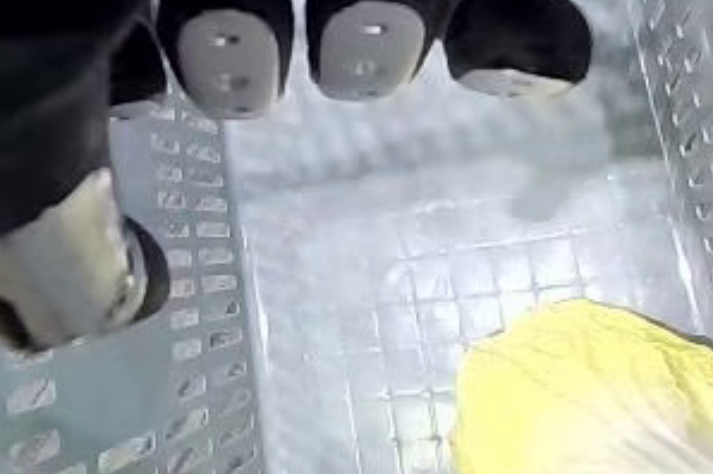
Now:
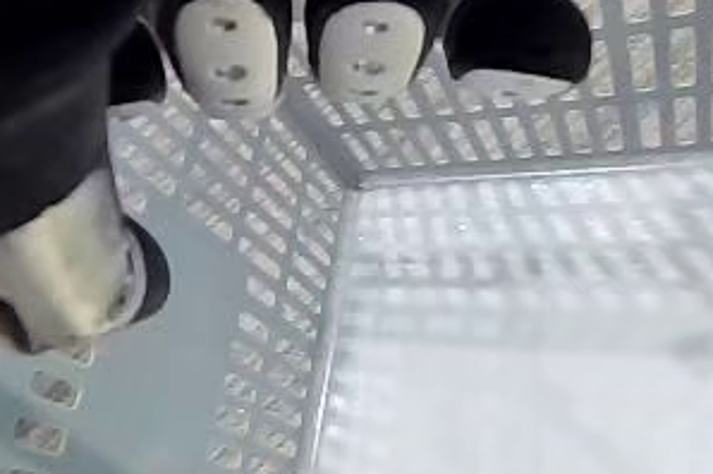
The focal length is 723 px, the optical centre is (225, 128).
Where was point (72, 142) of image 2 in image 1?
on the gripper
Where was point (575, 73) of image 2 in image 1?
on the gripper
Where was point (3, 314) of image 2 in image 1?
on the gripper
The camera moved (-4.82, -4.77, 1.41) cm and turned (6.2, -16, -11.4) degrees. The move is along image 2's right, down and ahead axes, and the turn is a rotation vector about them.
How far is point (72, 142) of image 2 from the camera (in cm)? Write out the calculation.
Same point in image 1: it moves with the camera, so can't triangulate
Estimated depth ~ 7.4 cm
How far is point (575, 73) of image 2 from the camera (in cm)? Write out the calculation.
Same point in image 1: it moves with the camera, so can't triangulate
Estimated depth ~ 11.3 cm
